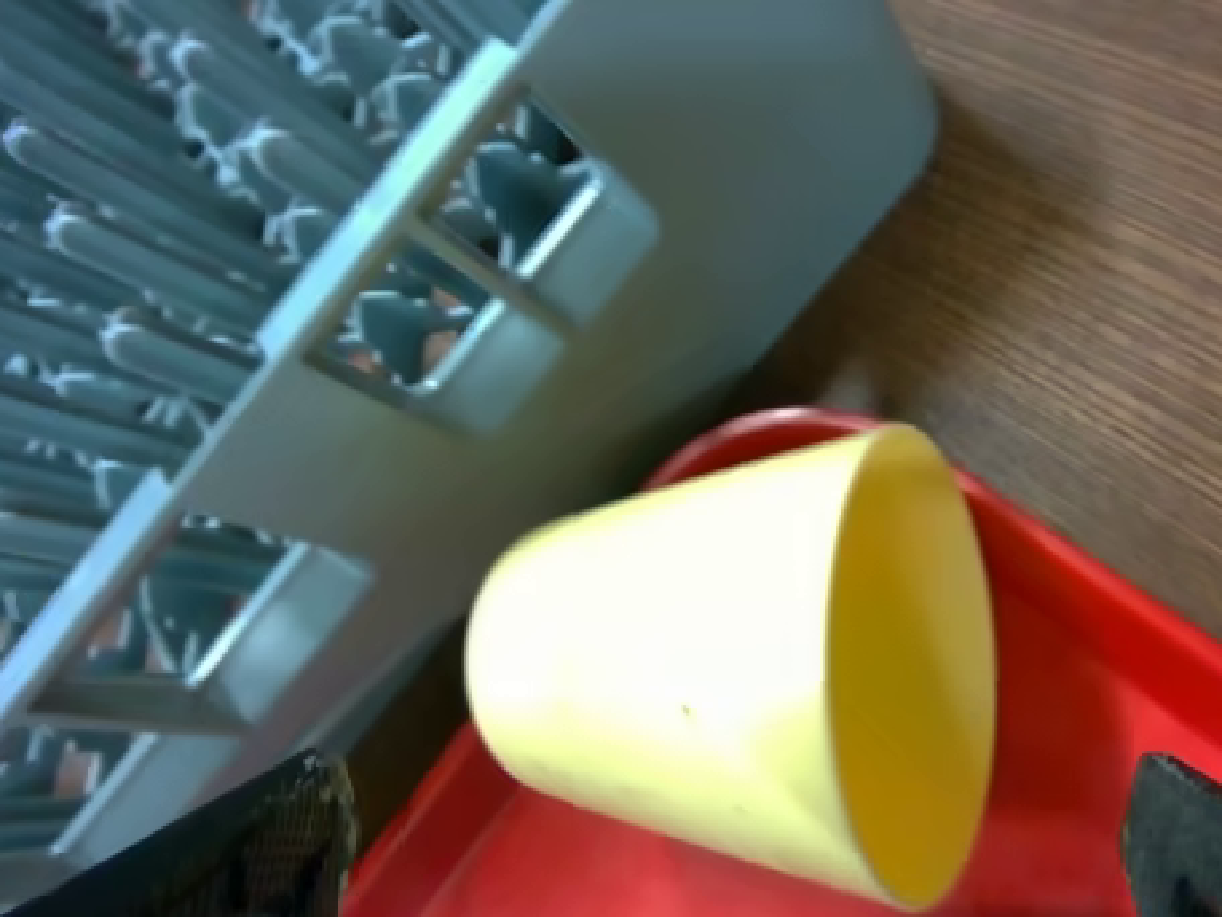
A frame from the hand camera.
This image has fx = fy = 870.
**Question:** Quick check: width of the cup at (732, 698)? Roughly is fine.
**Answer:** 7 centimeters

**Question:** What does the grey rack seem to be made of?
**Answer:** It seems to be made of plastic.

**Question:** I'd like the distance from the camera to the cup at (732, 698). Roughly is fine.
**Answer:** 12 centimeters

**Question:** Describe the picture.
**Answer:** A pale yellow cup lies on its side in a red tray, next to a grey rack with rows of prongs, on a brown wood-grain surface, with dark gripper tips at the bottom edges.

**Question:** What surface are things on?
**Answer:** They are on a brown surface with a wood-grain look.

